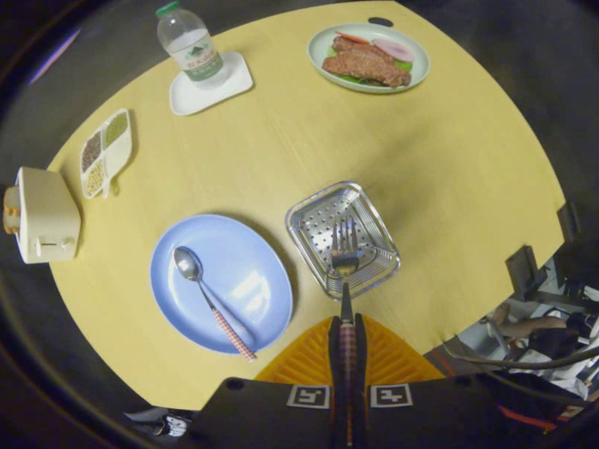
<question>Along the viewing direction, how far away is pixel (430,197)? No need to be exact.</question>
<answer>297 millimetres</answer>
<question>How far are pixel (352,145) and pixel (430,197) from each other? No need to be exact.</question>
<answer>137 millimetres</answer>
<question>If I'm looking through this camera, how far away is pixel (440,144)? No need to be exact.</question>
<answer>298 millimetres</answer>
<question>What's the spatial distance between pixel (401,266) and pixel (450,231)? No need to be exact.</question>
<answer>93 millimetres</answer>
<question>Straight-line distance, pixel (323,116) to pixel (440,144)? No need to be exact.</question>
<answer>179 millimetres</answer>
